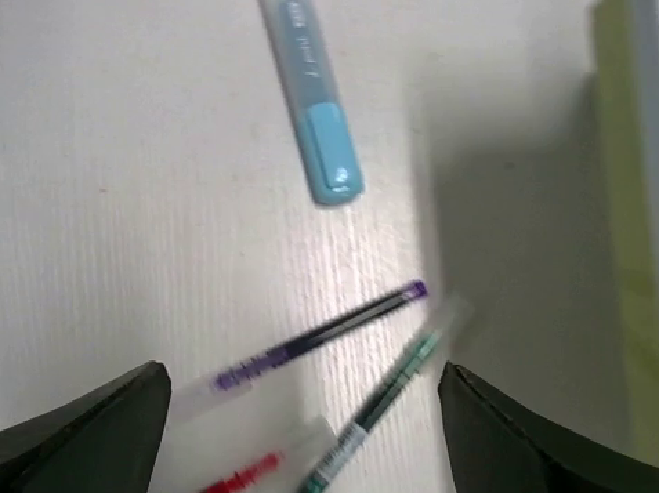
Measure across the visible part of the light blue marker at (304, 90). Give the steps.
Actual size: about 2.4 cm
Endpoints: (286, 95), (334, 82)
Size in the image = sqrt((334 - 286)^2 + (95 - 82)^2) = 50 px
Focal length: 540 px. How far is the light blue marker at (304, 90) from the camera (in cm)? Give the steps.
Depth = focal length * actual size / size in the image = 540 * 2.4 / 50 = 25.9 cm
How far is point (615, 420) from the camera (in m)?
0.29
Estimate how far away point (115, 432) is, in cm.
11.2
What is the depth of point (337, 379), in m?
0.27
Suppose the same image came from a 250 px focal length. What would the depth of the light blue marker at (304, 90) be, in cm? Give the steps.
Depth = focal length * actual size / size in the image = 250 * 2.4 / 50 = 12.0 cm
